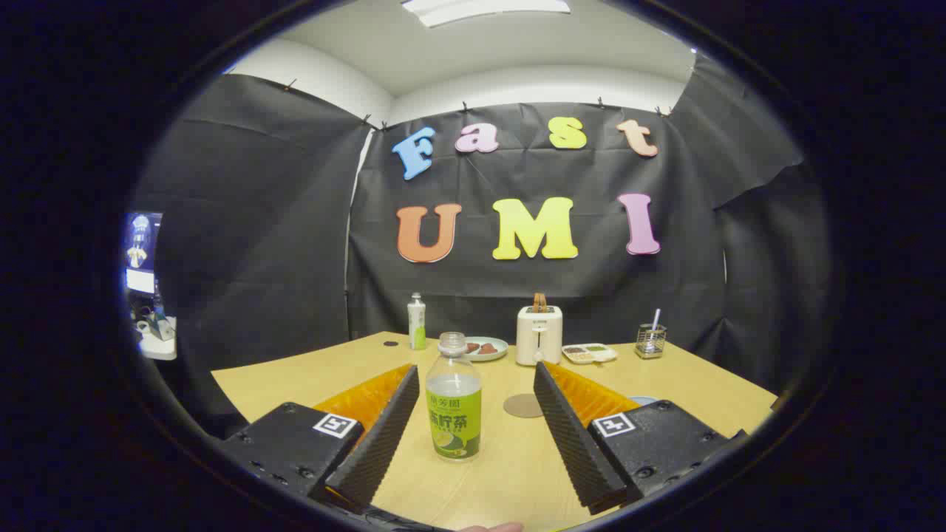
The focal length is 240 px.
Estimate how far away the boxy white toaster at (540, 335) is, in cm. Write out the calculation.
Real size ≈ 12.0 cm
Opposite edges: (516, 335), (562, 335)
Size in pixels = 562 - 516 = 46 px
Distance from the camera = focal length * real size / size in pixels = 240 * 12.0 / 46 = 62.6 cm
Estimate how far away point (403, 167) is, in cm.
107.2
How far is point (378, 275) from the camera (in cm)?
101.2
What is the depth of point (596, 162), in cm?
87.0
